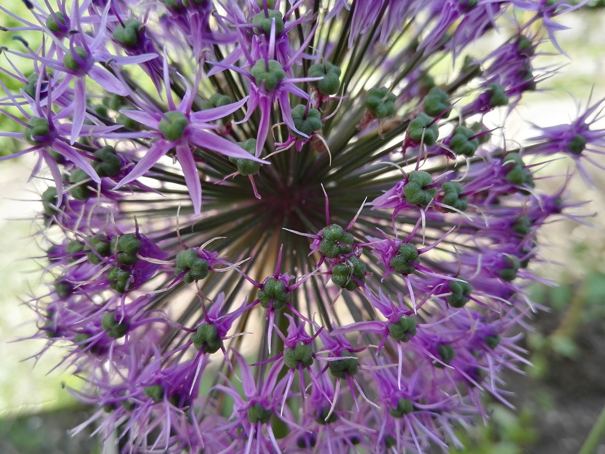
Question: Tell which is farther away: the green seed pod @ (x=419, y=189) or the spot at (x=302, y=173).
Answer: spot at (x=302, y=173)

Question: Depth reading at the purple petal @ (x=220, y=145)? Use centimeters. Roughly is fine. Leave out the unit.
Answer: 8

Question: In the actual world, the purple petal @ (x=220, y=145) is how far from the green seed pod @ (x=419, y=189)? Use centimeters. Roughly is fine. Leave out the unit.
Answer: 3

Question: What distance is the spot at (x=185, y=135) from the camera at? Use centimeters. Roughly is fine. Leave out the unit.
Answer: 8

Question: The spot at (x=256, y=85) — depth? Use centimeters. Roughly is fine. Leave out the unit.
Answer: 9

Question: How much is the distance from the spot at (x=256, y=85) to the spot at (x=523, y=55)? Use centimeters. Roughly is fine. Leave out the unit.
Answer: 6

